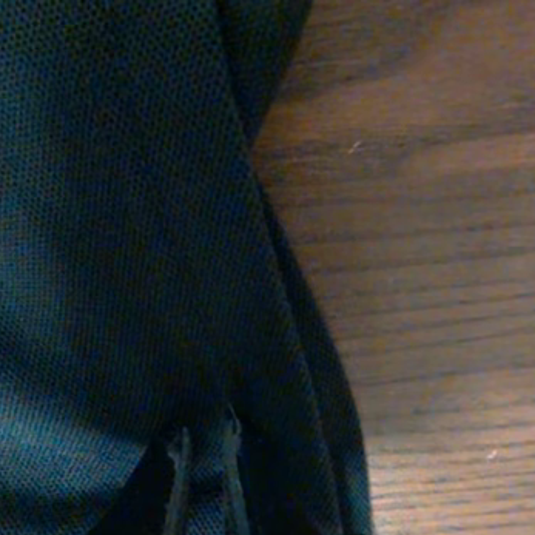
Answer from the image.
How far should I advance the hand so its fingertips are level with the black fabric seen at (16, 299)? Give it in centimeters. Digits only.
0.7
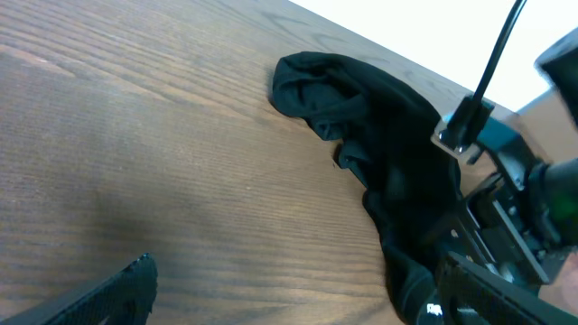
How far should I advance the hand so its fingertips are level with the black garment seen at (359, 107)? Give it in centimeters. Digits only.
27.1
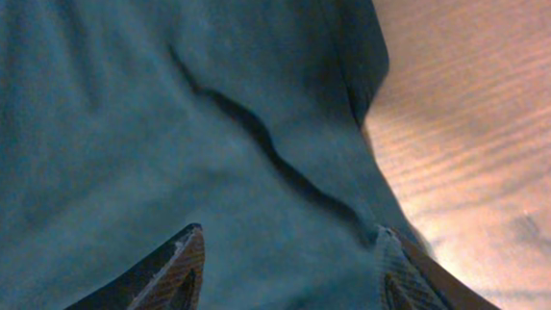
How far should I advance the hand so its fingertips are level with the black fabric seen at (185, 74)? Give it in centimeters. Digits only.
15.3
